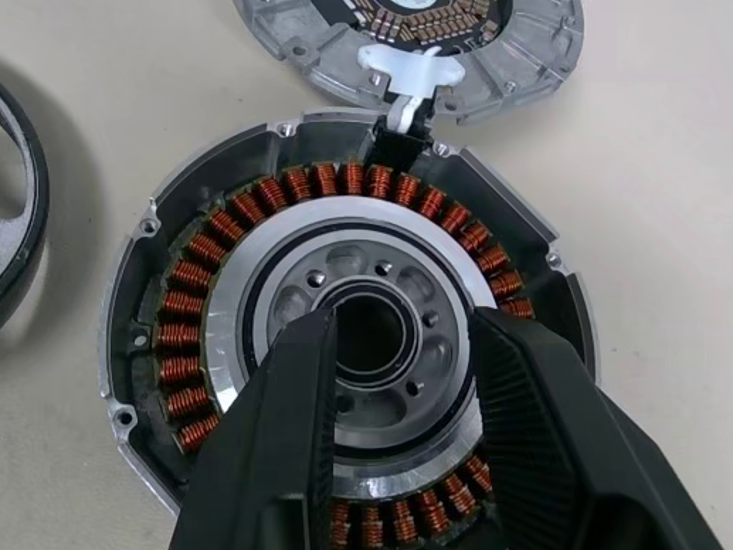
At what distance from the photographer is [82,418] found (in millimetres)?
107

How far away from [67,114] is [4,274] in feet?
0.153

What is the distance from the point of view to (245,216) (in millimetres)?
109

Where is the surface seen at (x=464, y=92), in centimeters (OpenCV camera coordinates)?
(2.1, -4.0, 12.5)

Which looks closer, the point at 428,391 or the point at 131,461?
the point at 131,461

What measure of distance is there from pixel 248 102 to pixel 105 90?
0.113 ft

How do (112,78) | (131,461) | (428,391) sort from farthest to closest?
1. (112,78)
2. (428,391)
3. (131,461)

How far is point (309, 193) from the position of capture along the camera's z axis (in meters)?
0.115

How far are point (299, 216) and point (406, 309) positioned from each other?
2.8 centimetres

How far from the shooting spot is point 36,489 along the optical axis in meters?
0.101

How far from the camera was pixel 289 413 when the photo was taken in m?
0.066

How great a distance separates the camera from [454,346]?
110 millimetres

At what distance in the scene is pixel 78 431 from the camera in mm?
106

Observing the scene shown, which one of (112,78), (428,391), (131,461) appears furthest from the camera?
(112,78)

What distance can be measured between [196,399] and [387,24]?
0.317 feet

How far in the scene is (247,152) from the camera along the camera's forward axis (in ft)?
0.364

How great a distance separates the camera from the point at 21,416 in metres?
0.104

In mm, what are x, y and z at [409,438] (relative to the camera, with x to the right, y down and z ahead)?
(7, 30, 102)

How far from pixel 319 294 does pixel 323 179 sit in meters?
0.026

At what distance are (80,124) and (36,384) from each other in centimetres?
6.0

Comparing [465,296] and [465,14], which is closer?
[465,296]

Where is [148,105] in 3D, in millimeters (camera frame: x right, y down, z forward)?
(-53, -41, 133)
